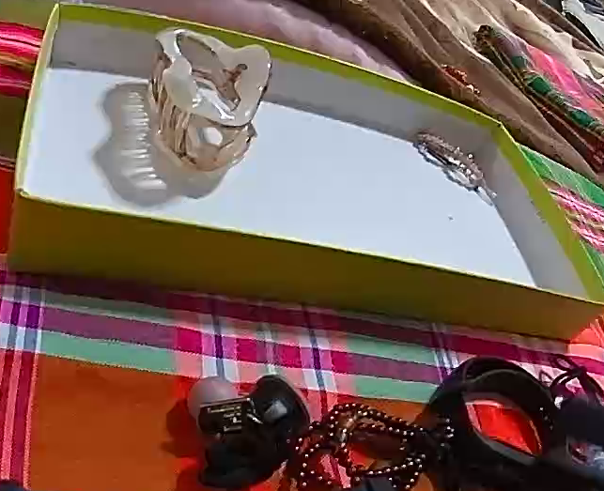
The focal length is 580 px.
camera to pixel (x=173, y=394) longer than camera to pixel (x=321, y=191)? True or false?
false
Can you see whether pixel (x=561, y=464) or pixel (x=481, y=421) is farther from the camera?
I'd go with pixel (x=481, y=421).
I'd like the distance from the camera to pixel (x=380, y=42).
About 49.6cm.
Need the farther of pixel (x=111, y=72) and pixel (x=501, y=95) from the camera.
Pixel (x=501, y=95) is the farther one.
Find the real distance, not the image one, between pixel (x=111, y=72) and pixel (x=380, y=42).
I get 29.3cm.
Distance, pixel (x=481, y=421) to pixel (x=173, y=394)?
About 12.5cm.
